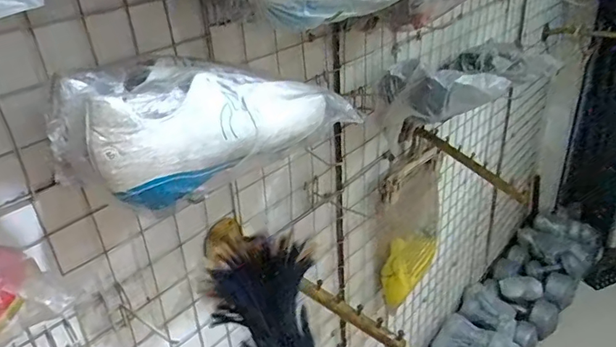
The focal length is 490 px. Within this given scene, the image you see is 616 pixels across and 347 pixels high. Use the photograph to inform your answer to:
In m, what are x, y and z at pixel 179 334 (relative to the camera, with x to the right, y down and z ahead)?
(-0.183, 0.229, 0.696)

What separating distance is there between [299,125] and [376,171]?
579mm

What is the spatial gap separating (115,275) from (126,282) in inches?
0.88

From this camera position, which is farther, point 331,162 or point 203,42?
point 331,162

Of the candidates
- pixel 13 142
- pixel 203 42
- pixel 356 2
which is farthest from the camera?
pixel 203 42

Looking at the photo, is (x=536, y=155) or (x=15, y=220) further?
(x=536, y=155)

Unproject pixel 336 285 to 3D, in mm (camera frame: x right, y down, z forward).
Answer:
(58, 233, 1017)

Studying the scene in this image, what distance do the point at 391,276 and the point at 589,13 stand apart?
3.889 feet

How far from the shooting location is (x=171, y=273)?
66.1 cm

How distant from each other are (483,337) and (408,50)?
1022 millimetres

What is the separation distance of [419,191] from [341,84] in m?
0.462

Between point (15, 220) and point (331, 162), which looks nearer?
point (15, 220)

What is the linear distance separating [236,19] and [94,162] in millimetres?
316

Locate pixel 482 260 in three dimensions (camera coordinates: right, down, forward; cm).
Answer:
(63.3, 31.7, 177.4)

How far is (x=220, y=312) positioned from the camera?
1.409 feet

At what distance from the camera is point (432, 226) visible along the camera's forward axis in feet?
4.058

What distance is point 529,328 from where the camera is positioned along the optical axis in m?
1.730

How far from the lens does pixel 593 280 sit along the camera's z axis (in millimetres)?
1979

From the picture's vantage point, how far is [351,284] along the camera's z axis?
1.068 meters

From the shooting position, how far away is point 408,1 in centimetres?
66.8

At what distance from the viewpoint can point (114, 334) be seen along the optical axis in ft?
1.999

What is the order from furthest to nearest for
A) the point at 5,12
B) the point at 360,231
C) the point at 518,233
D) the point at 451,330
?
the point at 518,233 → the point at 451,330 → the point at 360,231 → the point at 5,12

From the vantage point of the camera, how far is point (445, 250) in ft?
5.053
